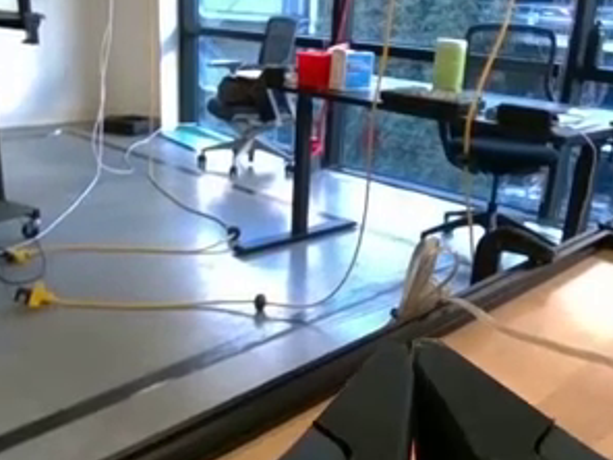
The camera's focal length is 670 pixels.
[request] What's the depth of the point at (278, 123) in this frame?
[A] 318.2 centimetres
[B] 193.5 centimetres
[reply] A
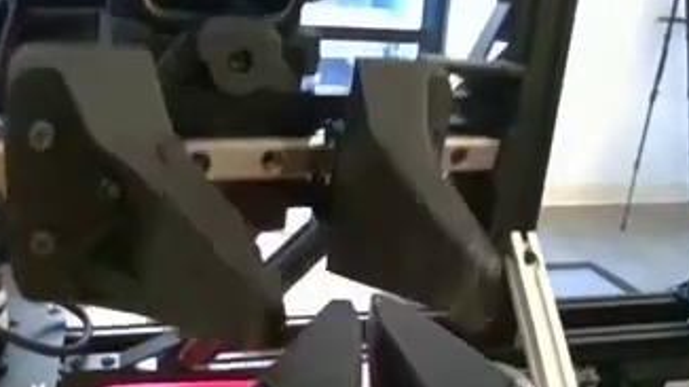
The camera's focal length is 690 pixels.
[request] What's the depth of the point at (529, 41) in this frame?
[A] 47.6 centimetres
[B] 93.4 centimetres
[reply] A
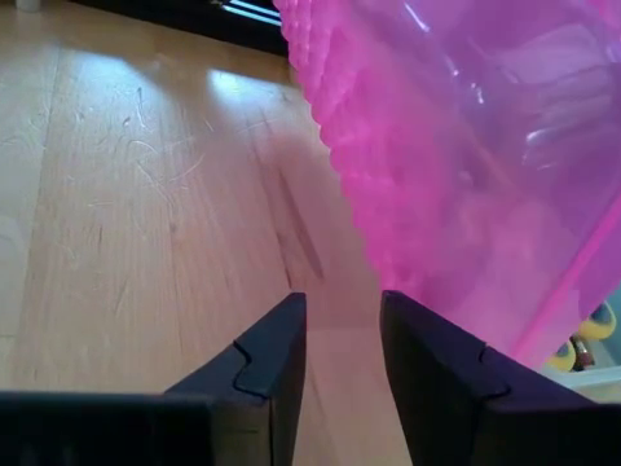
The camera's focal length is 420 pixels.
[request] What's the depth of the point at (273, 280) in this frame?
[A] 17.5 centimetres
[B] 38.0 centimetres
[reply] A
